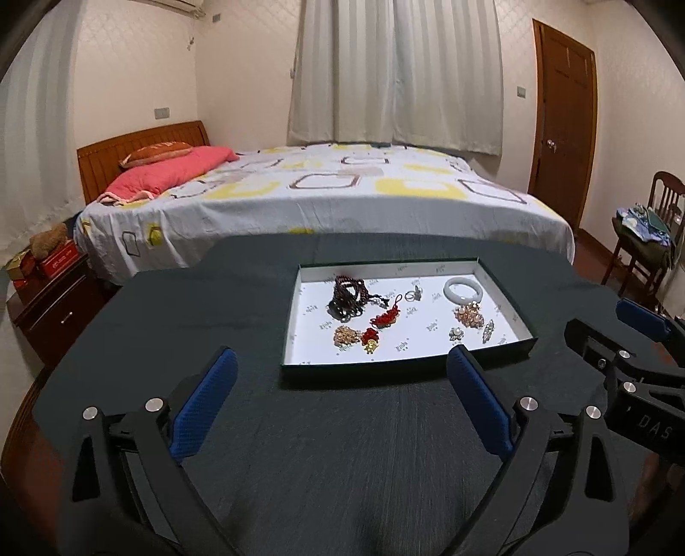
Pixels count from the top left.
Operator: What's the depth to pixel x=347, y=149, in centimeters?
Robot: 157
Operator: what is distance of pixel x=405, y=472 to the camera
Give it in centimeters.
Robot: 19
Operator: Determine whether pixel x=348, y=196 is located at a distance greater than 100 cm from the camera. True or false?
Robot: false
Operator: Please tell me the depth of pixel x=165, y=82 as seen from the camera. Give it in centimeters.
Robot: 125
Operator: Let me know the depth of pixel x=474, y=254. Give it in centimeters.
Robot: 55
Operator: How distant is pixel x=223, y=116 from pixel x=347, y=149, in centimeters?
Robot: 120
